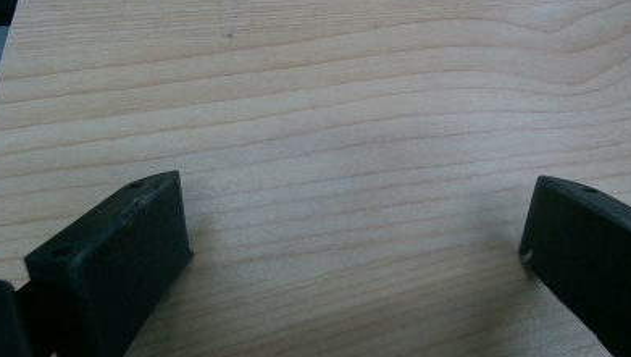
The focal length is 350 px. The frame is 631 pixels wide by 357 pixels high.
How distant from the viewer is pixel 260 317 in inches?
3.48

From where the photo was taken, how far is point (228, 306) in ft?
0.294

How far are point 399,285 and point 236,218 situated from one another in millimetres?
48

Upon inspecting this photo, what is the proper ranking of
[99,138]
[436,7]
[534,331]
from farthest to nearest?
[436,7] > [99,138] > [534,331]

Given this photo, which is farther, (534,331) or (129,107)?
(129,107)

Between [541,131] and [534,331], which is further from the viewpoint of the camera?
[541,131]

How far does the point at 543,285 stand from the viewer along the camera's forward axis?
9.2 centimetres

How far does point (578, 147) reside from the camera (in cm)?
10.9

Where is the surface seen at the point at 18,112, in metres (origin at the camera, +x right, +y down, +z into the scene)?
(-0.096, -0.021, 0.113)

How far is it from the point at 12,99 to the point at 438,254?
0.142 m

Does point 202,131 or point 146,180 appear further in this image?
point 202,131

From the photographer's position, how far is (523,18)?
0.131 metres

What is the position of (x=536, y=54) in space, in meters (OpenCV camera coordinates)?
(0.080, -0.045, 0.124)

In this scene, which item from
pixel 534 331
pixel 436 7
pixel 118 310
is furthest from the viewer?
pixel 436 7

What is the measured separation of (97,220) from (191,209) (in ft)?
0.121

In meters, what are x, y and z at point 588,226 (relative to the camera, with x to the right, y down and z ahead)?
(0.054, 0.010, 0.068)

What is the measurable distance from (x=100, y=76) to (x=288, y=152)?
0.071m

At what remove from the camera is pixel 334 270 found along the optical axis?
0.093m

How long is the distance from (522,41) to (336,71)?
70mm

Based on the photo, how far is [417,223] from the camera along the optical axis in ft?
0.323

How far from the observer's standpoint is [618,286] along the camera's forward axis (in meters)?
0.063

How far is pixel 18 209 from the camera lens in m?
0.100

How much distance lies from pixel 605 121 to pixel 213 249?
13.0 cm
